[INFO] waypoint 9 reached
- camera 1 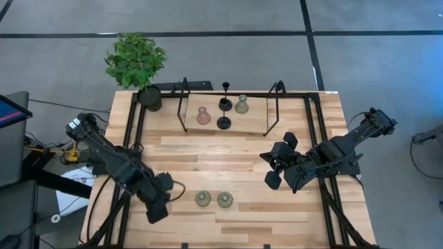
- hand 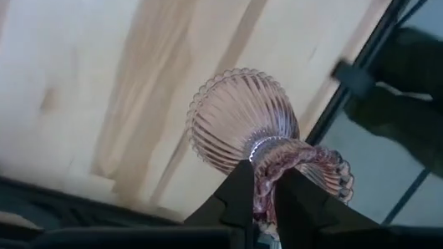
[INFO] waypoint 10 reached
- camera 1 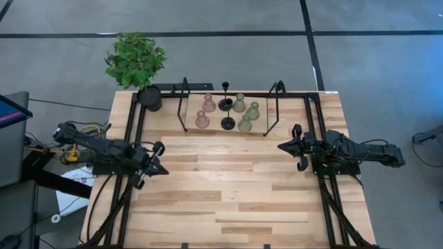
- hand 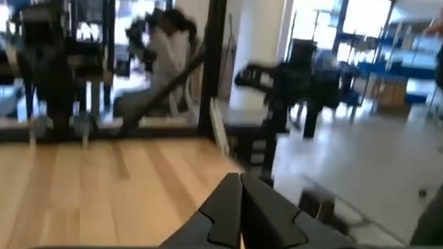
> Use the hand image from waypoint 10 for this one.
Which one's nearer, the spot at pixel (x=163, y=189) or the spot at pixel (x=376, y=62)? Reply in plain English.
Pretty sure it's the spot at pixel (x=163, y=189).
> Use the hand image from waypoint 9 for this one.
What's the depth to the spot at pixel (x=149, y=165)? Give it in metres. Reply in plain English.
Looks like 0.373 metres.
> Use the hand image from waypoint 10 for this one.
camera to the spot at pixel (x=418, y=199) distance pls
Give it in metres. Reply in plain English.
2.611 metres, roughly.
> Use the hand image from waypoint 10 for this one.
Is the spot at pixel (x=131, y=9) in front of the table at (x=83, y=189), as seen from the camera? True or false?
false
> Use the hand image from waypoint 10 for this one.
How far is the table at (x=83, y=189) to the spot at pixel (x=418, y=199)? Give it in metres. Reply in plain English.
I'd say 2.936 metres.
